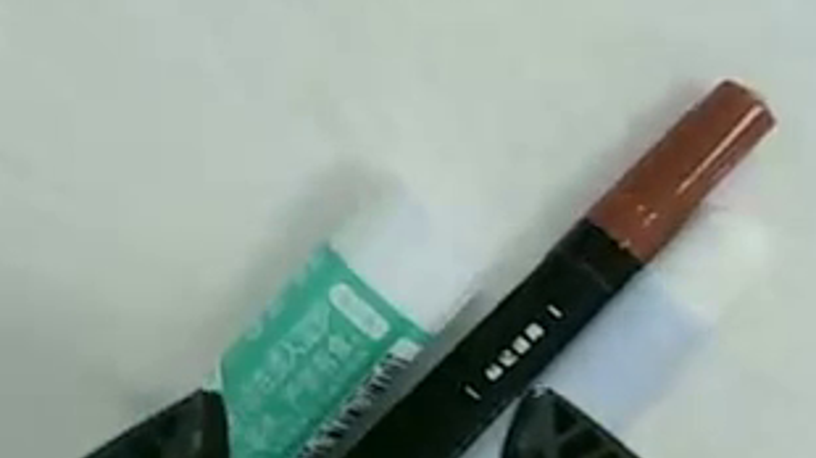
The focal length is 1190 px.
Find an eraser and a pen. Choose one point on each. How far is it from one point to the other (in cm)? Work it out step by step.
Eraser: at (330, 351), depth ≈ 16.5 cm
Pen: at (498, 361), depth ≈ 16.3 cm
Difference in the image plane ≈ 2.3 cm
Depth difference = 16.5 − 16.3 = 0.2 cm
Total distance = √(difference in the image plane² + depth difference²) = √(2.3² + 0.2²) = 2.3 cm
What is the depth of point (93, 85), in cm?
17.5
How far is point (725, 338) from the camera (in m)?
0.167
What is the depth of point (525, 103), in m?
0.168
